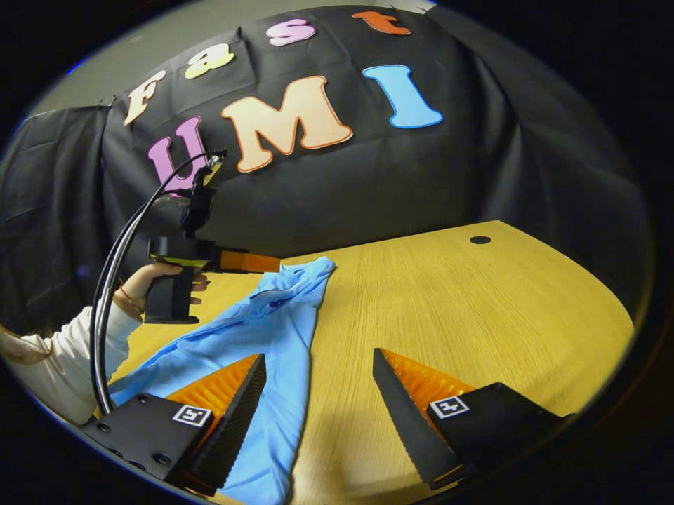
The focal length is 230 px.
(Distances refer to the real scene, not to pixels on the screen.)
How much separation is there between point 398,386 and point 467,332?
0.182 metres

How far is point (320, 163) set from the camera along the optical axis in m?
0.590

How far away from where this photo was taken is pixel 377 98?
498mm

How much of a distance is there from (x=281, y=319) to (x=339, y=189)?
43.6cm

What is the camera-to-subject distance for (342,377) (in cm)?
21.1

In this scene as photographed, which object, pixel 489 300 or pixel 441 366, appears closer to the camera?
pixel 441 366

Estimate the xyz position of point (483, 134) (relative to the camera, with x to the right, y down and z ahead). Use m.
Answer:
(0.470, -0.418, 0.497)

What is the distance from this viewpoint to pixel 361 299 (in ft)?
1.213

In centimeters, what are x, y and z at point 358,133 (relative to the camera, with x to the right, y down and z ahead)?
(6.8, -37.6, 54.7)

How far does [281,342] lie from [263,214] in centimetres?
49.3

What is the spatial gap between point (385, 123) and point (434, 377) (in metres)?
0.657

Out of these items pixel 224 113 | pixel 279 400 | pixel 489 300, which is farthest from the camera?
pixel 224 113

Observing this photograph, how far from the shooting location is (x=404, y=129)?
1.730 ft

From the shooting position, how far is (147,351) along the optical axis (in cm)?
29.6

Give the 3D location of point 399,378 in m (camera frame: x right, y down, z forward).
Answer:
(0.037, 0.078, 0.104)

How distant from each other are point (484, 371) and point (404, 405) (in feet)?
0.498

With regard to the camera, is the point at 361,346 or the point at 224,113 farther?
the point at 224,113

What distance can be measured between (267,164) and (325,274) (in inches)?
16.02

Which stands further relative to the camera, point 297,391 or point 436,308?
point 436,308

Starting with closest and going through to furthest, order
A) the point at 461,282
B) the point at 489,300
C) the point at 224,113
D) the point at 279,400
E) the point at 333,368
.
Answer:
1. the point at 279,400
2. the point at 333,368
3. the point at 489,300
4. the point at 461,282
5. the point at 224,113

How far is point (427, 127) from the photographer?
1.692 feet

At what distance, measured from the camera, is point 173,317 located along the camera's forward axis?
0.196 m

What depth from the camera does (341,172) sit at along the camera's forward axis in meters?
0.595
